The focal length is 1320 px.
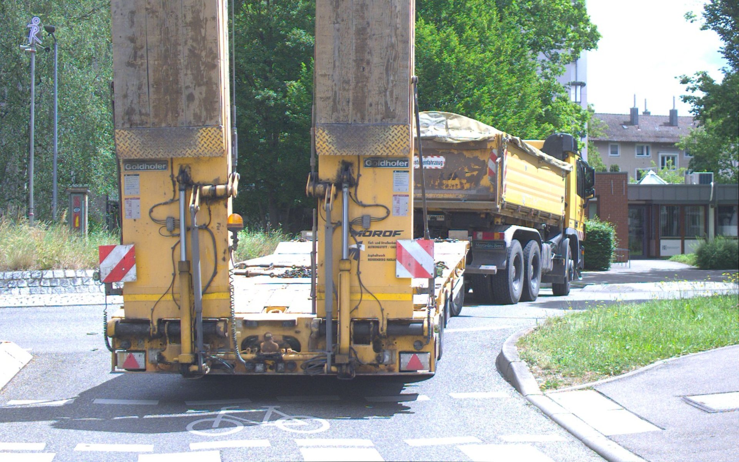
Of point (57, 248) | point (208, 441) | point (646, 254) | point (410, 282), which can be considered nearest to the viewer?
point (208, 441)

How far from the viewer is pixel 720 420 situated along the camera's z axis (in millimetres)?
9205

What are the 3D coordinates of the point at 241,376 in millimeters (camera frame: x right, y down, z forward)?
(-950, 1129, 9994)

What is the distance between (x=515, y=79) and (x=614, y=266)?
1142 centimetres

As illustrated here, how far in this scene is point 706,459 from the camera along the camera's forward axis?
7.89 metres

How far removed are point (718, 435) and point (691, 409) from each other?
3.52 ft

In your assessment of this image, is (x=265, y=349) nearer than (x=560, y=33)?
Yes

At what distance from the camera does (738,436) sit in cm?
853

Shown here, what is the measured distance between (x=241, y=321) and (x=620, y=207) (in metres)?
45.2

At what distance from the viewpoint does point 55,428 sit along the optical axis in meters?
9.29

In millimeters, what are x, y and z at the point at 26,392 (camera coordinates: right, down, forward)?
(-2887, 1396, 11184)

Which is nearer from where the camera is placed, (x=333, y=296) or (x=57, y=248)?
(x=333, y=296)

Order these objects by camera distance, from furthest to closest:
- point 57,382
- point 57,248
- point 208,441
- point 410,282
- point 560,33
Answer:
point 560,33, point 57,248, point 57,382, point 410,282, point 208,441

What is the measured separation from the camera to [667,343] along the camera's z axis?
43.4 ft

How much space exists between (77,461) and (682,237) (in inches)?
2032

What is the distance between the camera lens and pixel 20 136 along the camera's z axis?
150ft

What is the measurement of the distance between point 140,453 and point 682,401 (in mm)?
4235

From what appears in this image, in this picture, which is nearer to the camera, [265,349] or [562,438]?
[562,438]

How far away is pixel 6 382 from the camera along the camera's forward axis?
1120 centimetres

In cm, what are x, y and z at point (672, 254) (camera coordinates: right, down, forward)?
(1330, 123, 5740)

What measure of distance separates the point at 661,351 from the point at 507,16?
93.4 ft

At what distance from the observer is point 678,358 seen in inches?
479

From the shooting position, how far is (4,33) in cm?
4501
